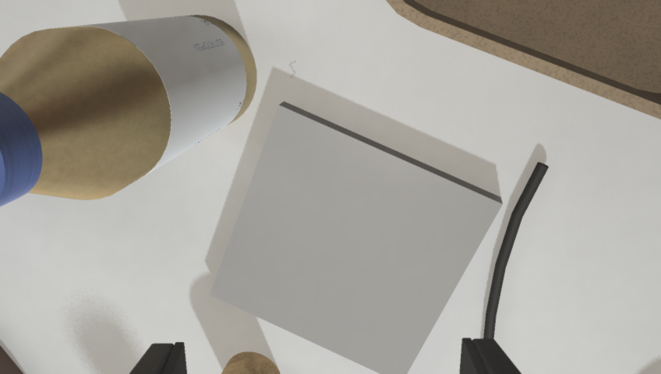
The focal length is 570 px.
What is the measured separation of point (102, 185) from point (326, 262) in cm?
13.4

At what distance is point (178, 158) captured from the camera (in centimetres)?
28.8

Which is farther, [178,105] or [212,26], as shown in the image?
[212,26]

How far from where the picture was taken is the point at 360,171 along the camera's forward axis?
262 millimetres

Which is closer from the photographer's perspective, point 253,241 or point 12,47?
point 12,47

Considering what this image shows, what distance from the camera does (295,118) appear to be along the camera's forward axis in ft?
0.85

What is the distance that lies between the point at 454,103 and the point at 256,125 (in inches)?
3.67

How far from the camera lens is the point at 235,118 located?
0.874 ft

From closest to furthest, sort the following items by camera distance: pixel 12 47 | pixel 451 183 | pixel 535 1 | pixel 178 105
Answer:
1. pixel 12 47
2. pixel 178 105
3. pixel 535 1
4. pixel 451 183

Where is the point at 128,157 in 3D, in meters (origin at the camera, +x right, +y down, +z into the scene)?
(-0.060, -0.009, 0.169)

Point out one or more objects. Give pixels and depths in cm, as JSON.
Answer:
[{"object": "bottle", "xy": [115, 101], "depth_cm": 16.1}, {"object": "tile", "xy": [350, 241], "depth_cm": 27.4}]

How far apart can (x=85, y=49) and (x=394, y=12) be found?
0.13m

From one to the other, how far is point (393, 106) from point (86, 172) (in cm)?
14.2

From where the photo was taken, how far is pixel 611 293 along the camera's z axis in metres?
0.27

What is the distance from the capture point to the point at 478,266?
27.5 centimetres

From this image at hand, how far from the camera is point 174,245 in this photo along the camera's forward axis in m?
0.30

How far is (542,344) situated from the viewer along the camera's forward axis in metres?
0.28

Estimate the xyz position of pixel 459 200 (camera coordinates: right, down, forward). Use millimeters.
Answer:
(58, 6, 257)
